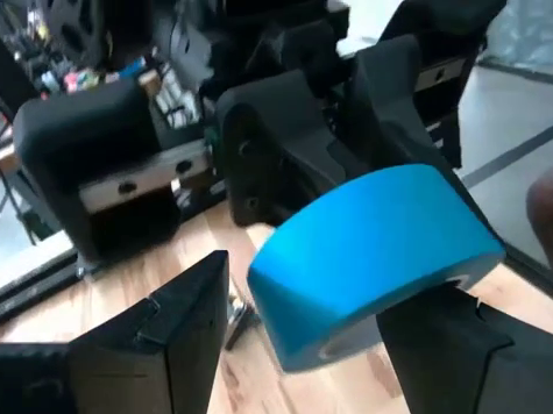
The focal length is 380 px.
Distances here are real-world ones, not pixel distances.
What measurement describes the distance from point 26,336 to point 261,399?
0.39 m

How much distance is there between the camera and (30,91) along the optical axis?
397 millimetres

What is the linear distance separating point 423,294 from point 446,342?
1.2cm

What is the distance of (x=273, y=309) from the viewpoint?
9.1cm

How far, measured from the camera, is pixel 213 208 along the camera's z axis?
0.60 meters

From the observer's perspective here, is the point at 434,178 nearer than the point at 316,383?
Yes

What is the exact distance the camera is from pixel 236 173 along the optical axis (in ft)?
0.44

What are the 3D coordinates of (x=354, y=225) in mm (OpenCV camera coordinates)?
(17, 4, 83)

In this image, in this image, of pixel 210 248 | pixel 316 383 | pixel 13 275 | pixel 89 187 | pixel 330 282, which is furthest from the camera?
pixel 13 275

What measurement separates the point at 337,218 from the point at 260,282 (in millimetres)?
26

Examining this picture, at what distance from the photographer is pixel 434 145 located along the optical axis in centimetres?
12.5

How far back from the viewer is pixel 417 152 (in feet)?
0.41

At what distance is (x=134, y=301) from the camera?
0.49 metres

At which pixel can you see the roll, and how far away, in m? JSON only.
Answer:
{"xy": [381, 249], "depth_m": 0.080}

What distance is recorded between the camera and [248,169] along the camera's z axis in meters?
0.13

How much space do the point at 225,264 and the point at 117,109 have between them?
0.211 ft

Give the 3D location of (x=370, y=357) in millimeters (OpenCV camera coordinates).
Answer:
(81, 131, 327)
